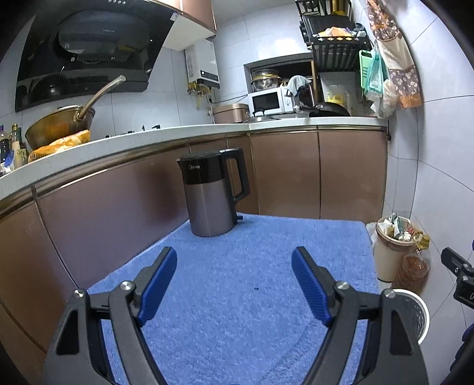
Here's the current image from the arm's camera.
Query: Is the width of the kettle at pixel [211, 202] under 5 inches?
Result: No
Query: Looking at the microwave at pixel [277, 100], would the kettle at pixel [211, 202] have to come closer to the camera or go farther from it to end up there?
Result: Farther
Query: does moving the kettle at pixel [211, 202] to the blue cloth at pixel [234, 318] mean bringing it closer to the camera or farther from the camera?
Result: Closer
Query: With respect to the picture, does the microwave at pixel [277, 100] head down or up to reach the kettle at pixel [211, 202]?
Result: Down
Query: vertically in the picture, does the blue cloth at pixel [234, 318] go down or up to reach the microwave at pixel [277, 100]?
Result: Up
